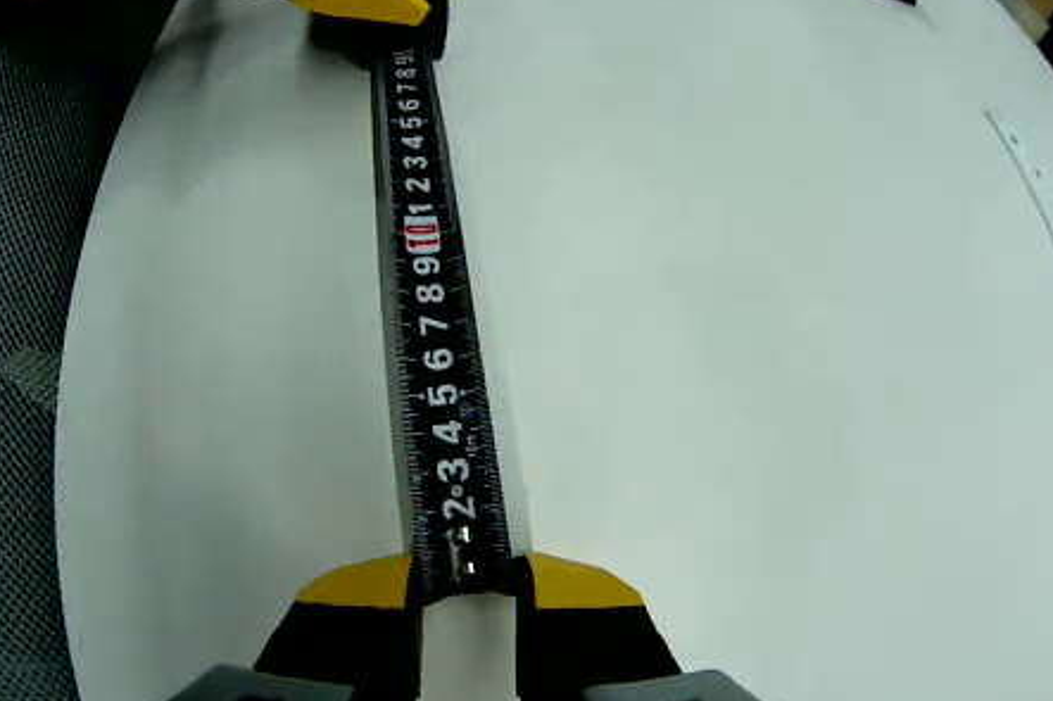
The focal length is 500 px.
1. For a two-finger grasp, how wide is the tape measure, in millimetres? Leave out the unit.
23
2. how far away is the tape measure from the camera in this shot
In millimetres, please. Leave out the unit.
121
